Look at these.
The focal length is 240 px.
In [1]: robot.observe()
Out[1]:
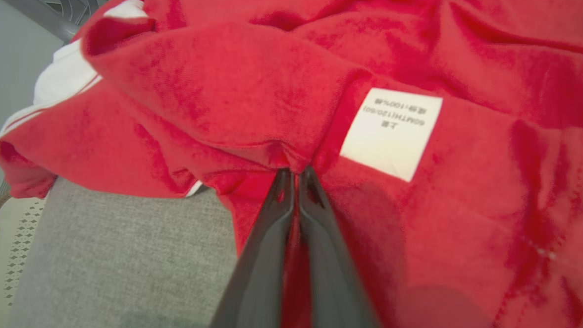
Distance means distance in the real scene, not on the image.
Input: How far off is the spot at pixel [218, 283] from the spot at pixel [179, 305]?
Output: About 1.9 centimeters.
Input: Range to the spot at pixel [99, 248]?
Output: About 11.0 centimeters.
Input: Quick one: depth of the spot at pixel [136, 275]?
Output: About 10.2 centimeters.
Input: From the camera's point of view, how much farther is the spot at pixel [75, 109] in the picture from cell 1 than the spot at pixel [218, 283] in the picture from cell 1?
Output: About 2.2 centimeters.
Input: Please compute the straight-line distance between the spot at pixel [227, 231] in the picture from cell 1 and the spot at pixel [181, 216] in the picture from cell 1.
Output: About 2.3 centimeters.
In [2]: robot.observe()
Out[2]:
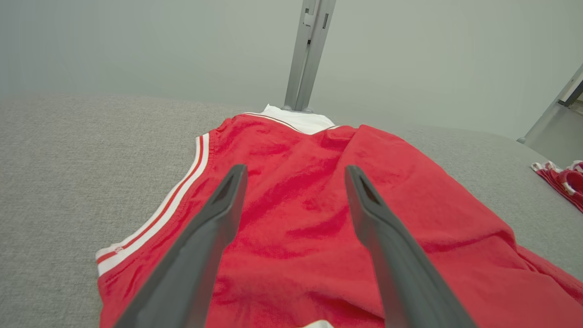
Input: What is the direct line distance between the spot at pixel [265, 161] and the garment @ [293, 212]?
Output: About 7.3 centimeters.
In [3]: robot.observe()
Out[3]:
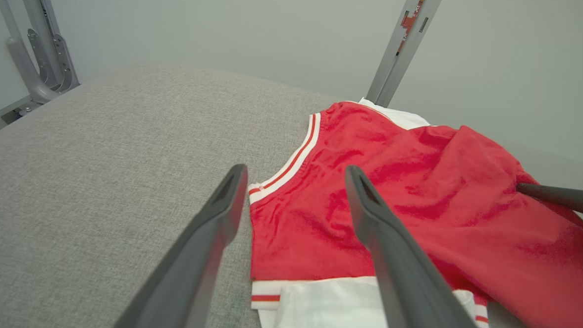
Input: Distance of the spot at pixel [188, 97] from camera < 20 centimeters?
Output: No.
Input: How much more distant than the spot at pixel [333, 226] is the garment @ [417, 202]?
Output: About 3.3 centimeters.
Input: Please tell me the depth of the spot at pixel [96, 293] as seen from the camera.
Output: About 14.3 centimeters.
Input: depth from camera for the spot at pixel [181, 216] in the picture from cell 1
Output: About 10.5 centimeters.
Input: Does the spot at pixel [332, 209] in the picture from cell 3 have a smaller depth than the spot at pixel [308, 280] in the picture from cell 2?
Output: No.
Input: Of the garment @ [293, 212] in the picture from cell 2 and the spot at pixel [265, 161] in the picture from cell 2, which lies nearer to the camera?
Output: The garment @ [293, 212] in the picture from cell 2.
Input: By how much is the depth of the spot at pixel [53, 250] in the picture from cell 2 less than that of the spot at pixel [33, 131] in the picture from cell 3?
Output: 6.9 centimeters.
